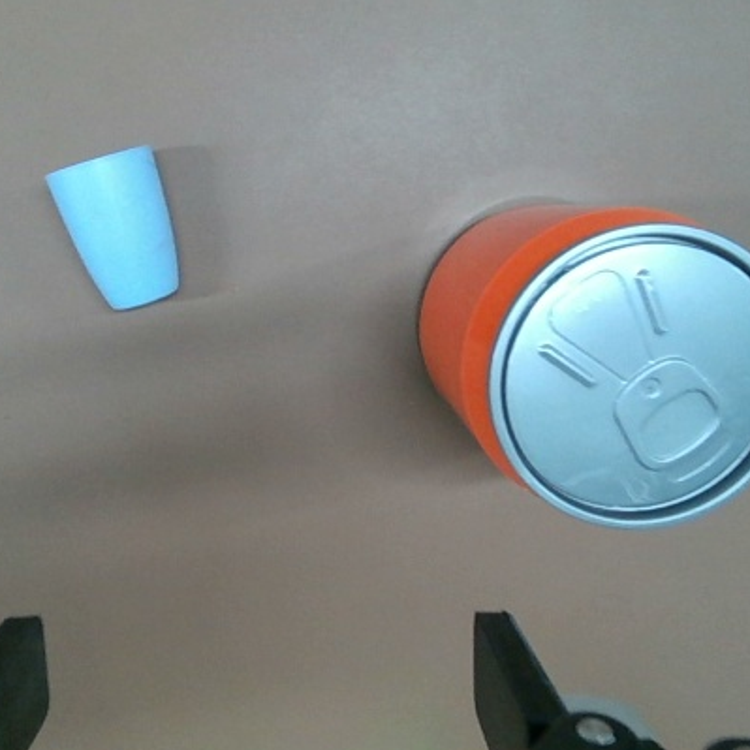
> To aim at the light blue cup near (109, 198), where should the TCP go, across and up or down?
left: 12.3 cm / up: 13.1 cm
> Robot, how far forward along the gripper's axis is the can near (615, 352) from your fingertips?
about 21.9 cm
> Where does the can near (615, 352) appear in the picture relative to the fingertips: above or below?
above
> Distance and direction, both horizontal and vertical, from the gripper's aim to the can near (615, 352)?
right: 17.3 cm / up: 3.9 cm
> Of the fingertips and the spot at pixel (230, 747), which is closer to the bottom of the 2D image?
the spot at pixel (230, 747)
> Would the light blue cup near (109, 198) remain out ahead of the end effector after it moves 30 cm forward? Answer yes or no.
yes
